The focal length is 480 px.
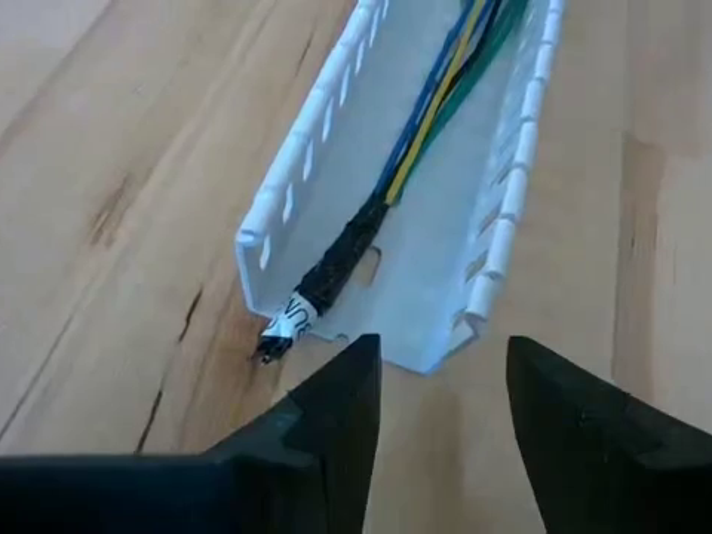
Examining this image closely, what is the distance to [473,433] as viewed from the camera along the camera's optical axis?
14.0 cm

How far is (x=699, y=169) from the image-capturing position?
0.192 m

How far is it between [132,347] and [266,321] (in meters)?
0.037

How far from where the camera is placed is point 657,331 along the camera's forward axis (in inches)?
6.32

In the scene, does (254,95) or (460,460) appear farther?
(254,95)

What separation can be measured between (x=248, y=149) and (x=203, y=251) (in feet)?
0.130

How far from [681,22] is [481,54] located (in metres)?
0.126

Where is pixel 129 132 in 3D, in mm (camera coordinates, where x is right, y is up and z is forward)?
(-73, 44, 164)

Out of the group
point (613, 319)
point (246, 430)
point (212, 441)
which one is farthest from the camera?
point (613, 319)

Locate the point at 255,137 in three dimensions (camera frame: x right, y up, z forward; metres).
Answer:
(-0.034, 0.045, 0.169)

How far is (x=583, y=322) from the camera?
159 mm

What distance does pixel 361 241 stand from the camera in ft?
0.488

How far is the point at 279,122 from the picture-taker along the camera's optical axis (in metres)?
0.173

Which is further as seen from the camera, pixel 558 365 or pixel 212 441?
pixel 212 441

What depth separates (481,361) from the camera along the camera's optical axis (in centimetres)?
14.9

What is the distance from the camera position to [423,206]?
0.521ft

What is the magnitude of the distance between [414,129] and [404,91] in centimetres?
2.0
